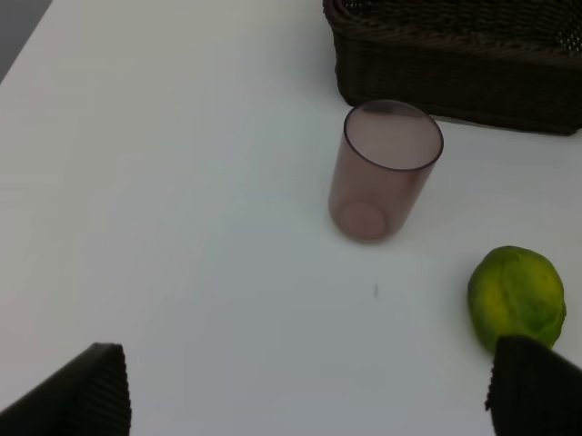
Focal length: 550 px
<question>Tell which is farther away: the point at (80, 238) or the point at (530, 85).</question>
<answer>The point at (530, 85).</answer>
<question>Tell which is farther away: the point at (566, 65) or the point at (251, 28).</question>
<answer>The point at (251, 28).</answer>
<question>What's the range from the camera to the point at (251, 164)? Round it. Don't use digits.</question>
<answer>Nineteen inches.</answer>
<question>In this picture, how far from the camera is the point at (55, 173)? Round it. Don't use digits.</question>
<answer>Seventeen inches.</answer>
<question>depth from camera for the point at (114, 133)
Round it. Don't use digits.</question>
<answer>Nineteen inches.</answer>
<question>In the actual world, the point at (251, 164) is how far from the point at (251, 28)? Round it. Don't use digits.</question>
<answer>Seven inches.</answer>
